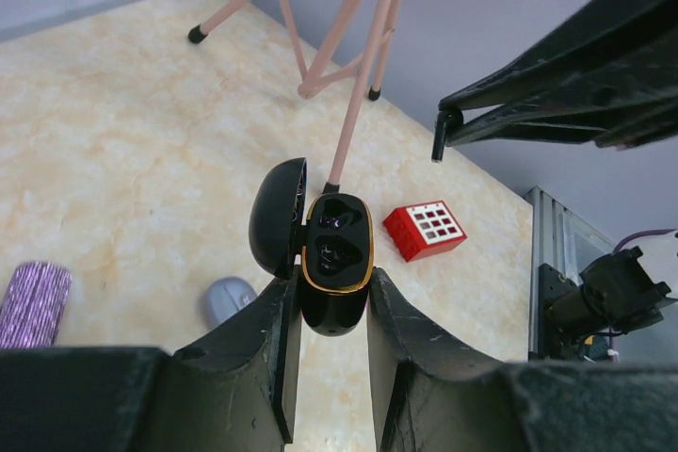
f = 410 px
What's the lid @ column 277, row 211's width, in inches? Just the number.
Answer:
0.6
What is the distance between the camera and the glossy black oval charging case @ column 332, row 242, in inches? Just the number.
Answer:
5.1
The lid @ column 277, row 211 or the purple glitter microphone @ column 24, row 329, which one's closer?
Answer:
lid
